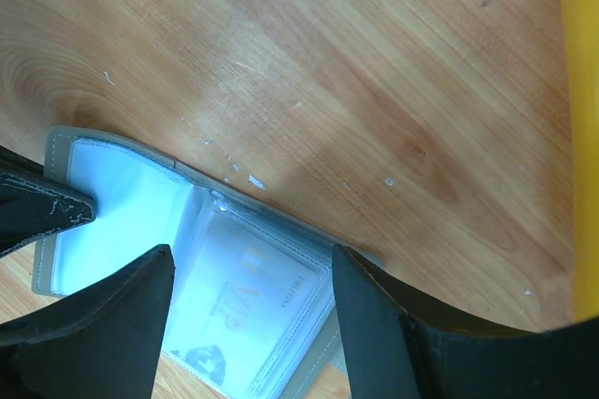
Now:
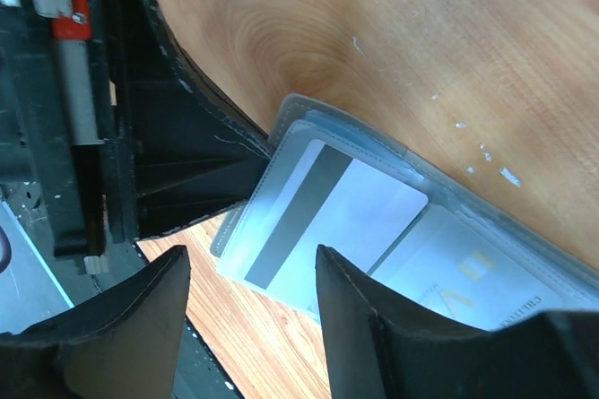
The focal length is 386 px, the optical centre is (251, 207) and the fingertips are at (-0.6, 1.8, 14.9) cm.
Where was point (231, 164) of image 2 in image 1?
[2, 205]
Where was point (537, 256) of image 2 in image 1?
[290, 236]
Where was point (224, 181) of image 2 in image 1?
[2, 222]
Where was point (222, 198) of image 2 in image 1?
[5, 239]
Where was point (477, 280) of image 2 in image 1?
[255, 271]
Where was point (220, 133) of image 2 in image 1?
out of view
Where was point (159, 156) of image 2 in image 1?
out of view
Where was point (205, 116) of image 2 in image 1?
out of view
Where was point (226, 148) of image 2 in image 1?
out of view
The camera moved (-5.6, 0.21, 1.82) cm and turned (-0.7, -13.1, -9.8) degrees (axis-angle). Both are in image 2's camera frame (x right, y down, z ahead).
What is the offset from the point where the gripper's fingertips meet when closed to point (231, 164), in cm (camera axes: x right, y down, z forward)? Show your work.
Same point in image 1: (2, 205)
Lens distortion: small
Corrected for the turn = (2, 205) rotated by (0.7, 13.1, 9.8) degrees = (116, 170)
Disparity in x = 116 − 231 = -115 px
Pixels from centre = 116 − 251 = -135 px
Depth = (focal length × move right − pixels from centre × move ahead) / disparity = (386 × (-5.6) − (-135) × 1.82) / (-115) = (-2161.6 − (-245.7)) / (-115) = -1915.9 / (-115) = 16.7 cm
Right of the camera = (x − centre x) × depth / focal length = (231 − 251) × 16.7 / 386 = -0.9 cm
Down from the camera = (y − centre y) × depth / focal length = (164 − 207) × 16.7 / 386 = -1.9 cm
From the fingertips = (right, down, depth) − fingertips = (-0.9, -1.9, 16.7) − (-0.6, 1.8, 14.9) = (-0.3, -3.7, 1.8) cm
Between the fingers? no
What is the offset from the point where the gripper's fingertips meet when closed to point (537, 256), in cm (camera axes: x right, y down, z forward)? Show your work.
Same point in image 1: (290, 236)
Lens distortion: small
Corrected for the turn = (290, 236) rotated by (0.7, 13.1, 9.8) degrees = (377, 247)
Disparity in x = 377 − 537 = -160 px
Pixels from centre = 377 − 251 = 126 px
Depth = (focal length × move right − pixels from centre × move ahead) / disparity = (386 × (-5.6) − 126 × 1.82) / (-160) = (-2161.6 − 229.32) / (-160) = -2390.92 / (-160) = 14.9 cm
Right of the camera ≈ 11.2 cm
Down from the camera ≈ 1.9 cm
From the fingertips = (right, down, depth) − fingertips = (11.2, 1.9, 14.9) − (-0.6, 1.8, 14.9) = (11.8, 0.1, 0.0) cm
Between the fingers? no
